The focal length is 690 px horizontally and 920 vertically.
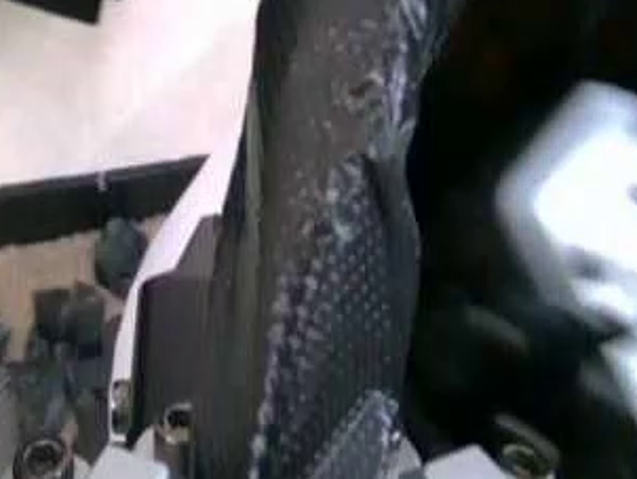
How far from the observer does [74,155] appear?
0.580m

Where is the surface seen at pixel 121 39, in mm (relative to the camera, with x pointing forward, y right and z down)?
(538, -159, -122)

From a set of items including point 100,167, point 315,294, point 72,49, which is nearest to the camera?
point 315,294

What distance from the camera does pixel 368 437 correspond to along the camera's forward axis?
8.2 cm

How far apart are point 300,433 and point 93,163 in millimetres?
560

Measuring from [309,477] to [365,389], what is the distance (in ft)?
0.033

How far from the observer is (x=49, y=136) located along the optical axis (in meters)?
0.552

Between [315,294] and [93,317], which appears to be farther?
[93,317]

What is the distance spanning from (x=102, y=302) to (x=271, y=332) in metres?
0.541

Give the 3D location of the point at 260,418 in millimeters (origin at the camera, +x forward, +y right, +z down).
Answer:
(77, -7, 15)

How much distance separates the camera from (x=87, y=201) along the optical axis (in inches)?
24.24

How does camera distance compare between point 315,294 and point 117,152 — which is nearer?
point 315,294

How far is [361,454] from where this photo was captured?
0.082 meters

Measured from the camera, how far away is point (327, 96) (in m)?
0.080

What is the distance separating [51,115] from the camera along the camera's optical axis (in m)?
0.540

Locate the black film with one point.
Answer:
(327,235)

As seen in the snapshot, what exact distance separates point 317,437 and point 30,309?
55.0 cm

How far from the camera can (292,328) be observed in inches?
2.99
